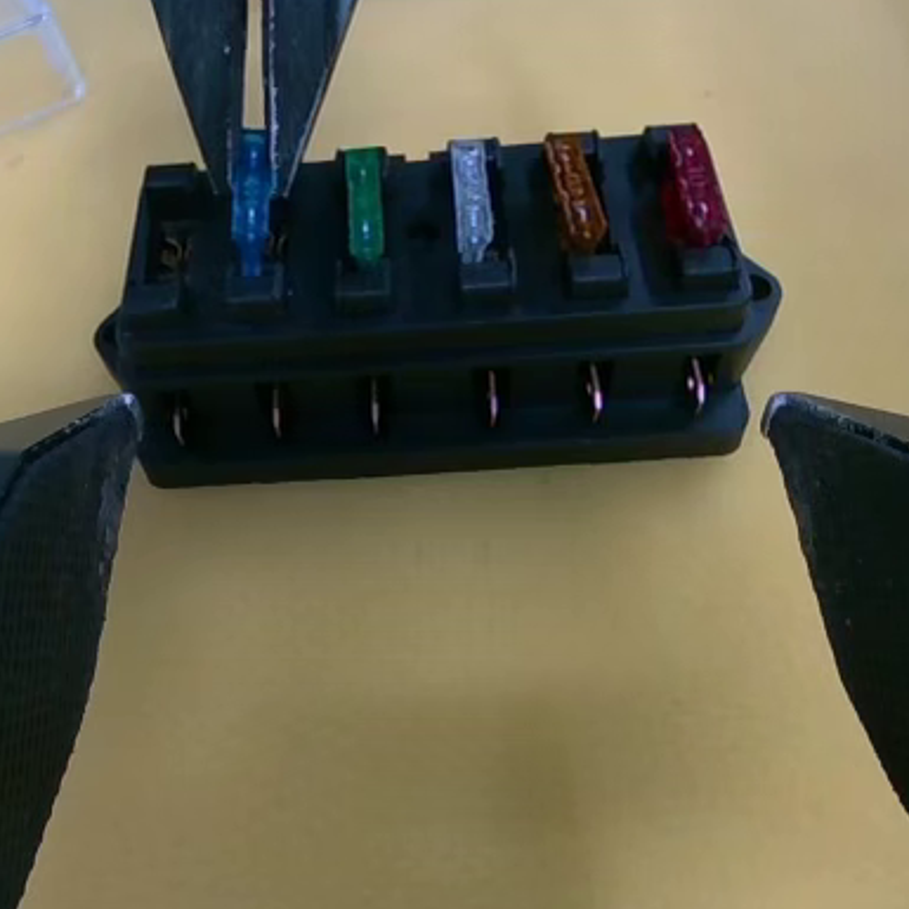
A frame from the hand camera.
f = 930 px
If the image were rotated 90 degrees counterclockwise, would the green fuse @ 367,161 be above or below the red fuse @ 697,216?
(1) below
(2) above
1

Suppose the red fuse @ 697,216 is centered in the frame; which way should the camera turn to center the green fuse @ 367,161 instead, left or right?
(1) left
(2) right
1

